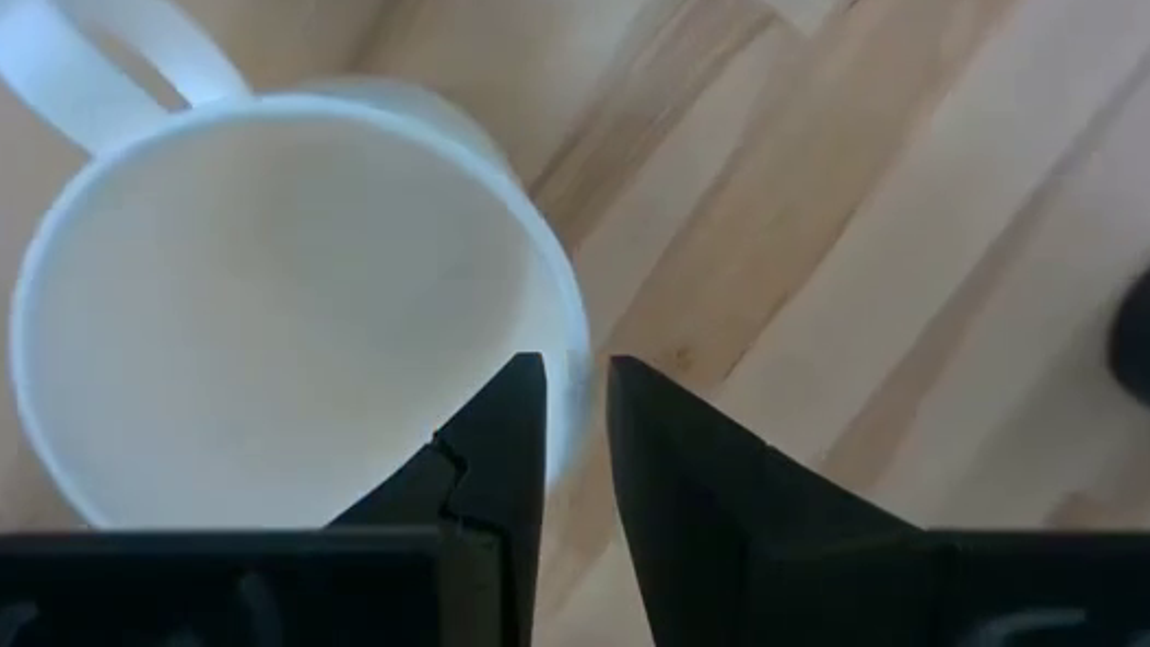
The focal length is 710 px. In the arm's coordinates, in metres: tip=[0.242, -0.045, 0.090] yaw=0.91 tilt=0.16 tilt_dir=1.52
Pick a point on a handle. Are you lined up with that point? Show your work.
Handle: at (29, 3)
Spot straight below the gripper: (513, 258)
Offset right in the image ~ -0.078 m
Offset up in the image ~ 0.056 m
Image right, in the arm's axes = (cos(yaw), sin(yaw)) = (cos(0.91), sin(0.91)) = (0.614, 0.790)
Image up, in the arm's axes = (-sin(yaw), cos(yaw)) = (-0.790, 0.614)
Move = offset right * image right + offset up * image up = -0.078 * (0.614, 0.790) + 0.056 * (-0.790, 0.614) = (-0.092, -0.027) m
New position = tip + move = (0.242, -0.045) + (-0.092, -0.027) = (0.150, -0.072) m
Length of the move = sqrt((-0.092)**2 + (-0.027)**2) = 0.096 m
Lined up (within 0.02 m)? 0.096 >= 0.02, so no
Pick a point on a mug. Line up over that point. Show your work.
Mug: at (296, 265)
Spot straight below the gripper: (513, 258)
Offset right in the image ~ -0.056 m
Offset up in the image ~ -0.002 m
Image right, in the arm's axes = (cos(yaw), sin(yaw)) = (cos(0.91), sin(0.91)) = (0.614, 0.790)
Image up, in the arm's axes = (-sin(yaw), cos(yaw)) = (-0.790, 0.614)
Move = offset right * image right + offset up * image up = -0.056 * (0.614, 0.790) + (-0.002) * (-0.790, 0.614) = (-0.033, -0.045) m
New position = tip + move = (0.242, -0.045) + (-0.033, -0.045) = (0.209, -0.090) m
Length of the move = sqrt((-0.033)**2 + (-0.045)**2) = 0.056 m
Lined up before the move (within 0.02 m)? 0.056 >= 0.02, so no
